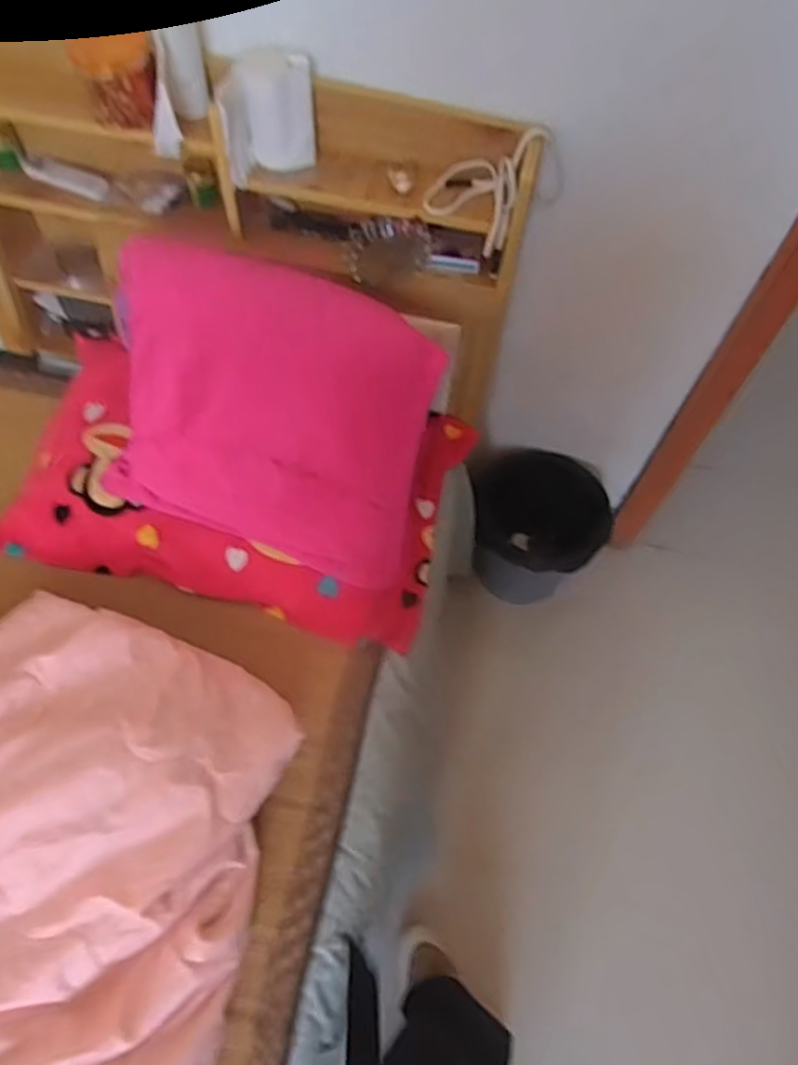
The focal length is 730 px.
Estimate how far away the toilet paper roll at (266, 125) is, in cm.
97.0
